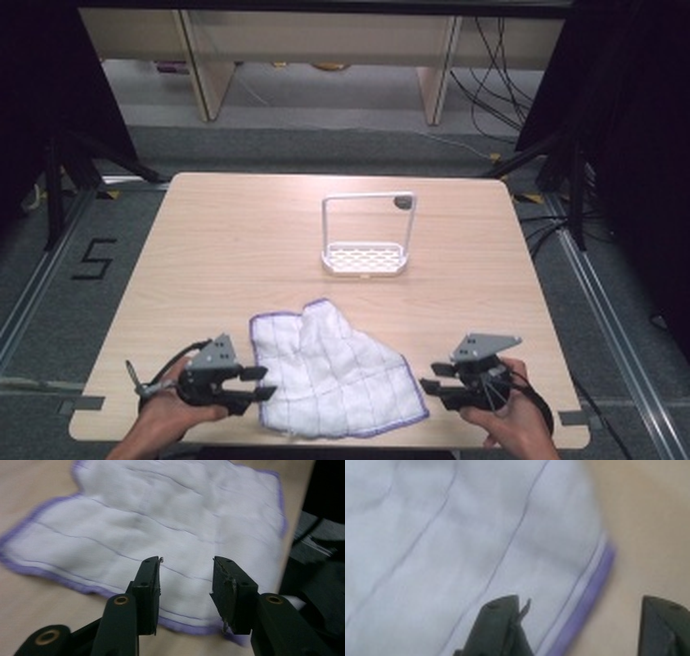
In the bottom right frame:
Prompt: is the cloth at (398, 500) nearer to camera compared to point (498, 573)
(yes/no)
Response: No

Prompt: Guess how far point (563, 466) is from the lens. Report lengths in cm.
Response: It's about 20.8 cm away.

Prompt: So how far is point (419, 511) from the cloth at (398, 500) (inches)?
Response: 0.6 in

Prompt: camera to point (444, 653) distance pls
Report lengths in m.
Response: About 0.162 m from the camera.

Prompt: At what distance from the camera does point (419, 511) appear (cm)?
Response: 20.6 cm, roughly.

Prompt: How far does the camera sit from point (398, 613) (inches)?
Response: Its depth is about 6.9 in.

